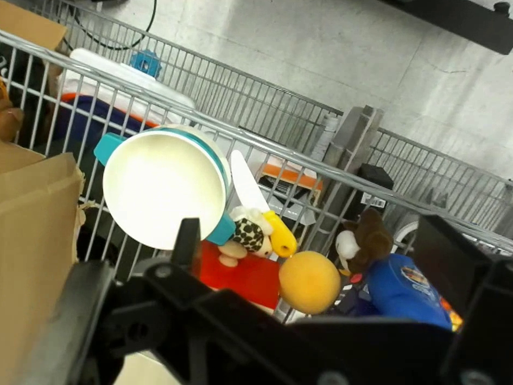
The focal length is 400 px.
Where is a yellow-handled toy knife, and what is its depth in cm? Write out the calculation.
Pixel: (284, 244)
Edges: (230, 161), (290, 255)
Size in the image = √((290 - 230)² + (255 - 161)²) = 112 px
Actual size ≈ 12.4 cm
Distance = focal length · actual size / size in the image = 400 · 12.4 / 112 = 44.3 cm
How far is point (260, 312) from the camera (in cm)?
9.0
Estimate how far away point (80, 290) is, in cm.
10.3
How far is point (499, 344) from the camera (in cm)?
7.9
